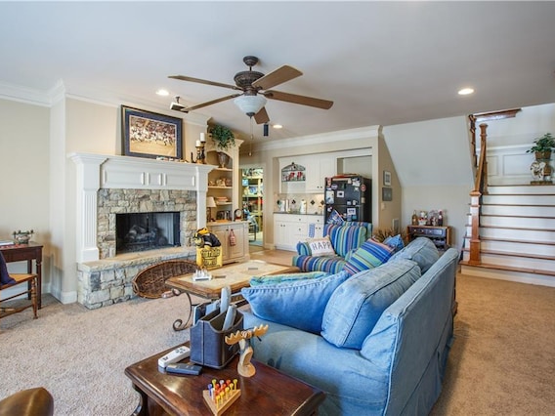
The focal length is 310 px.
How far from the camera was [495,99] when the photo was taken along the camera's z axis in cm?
393

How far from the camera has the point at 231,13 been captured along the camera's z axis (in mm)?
2147

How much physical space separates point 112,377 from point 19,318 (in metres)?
1.77

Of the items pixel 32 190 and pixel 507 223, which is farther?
pixel 507 223

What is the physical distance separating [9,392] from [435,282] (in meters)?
2.72

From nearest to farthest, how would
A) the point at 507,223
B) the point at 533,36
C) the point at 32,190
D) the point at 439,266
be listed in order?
the point at 439,266 → the point at 533,36 → the point at 32,190 → the point at 507,223

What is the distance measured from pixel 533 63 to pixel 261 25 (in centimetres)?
264

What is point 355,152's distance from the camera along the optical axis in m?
6.08

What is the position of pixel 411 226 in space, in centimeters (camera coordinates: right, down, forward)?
(269, 36, 610)

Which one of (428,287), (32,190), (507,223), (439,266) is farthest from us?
(507,223)

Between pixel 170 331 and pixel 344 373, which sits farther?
pixel 170 331

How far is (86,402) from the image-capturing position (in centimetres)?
187

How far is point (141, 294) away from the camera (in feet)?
11.9

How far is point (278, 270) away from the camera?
315 cm

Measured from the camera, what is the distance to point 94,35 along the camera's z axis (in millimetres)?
2482

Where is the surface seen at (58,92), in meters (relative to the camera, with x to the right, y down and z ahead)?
(-2.59, -1.37, 3.66)

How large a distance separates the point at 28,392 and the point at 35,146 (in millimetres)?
3959

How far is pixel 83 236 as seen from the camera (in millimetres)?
3669

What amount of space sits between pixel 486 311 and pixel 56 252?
509 cm

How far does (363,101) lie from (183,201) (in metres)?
2.93

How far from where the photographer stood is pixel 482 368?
2.24 metres

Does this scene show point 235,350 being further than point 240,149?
No

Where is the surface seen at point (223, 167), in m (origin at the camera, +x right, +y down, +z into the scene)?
(-0.98, -0.74, 5.59)
